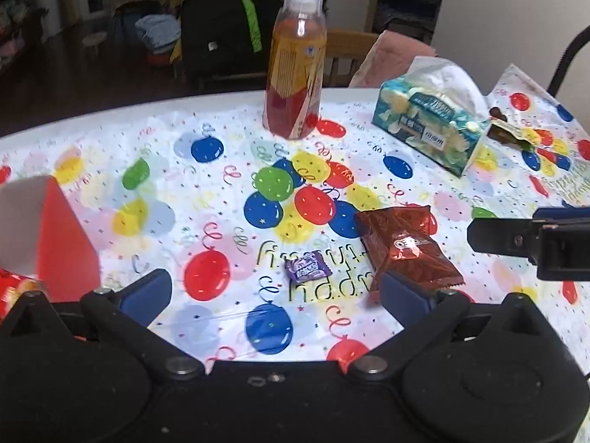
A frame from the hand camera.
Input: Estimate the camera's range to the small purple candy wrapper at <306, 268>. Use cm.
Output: Approx. 27 centimetres.
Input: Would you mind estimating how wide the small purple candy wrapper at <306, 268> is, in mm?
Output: Approx. 24 millimetres.
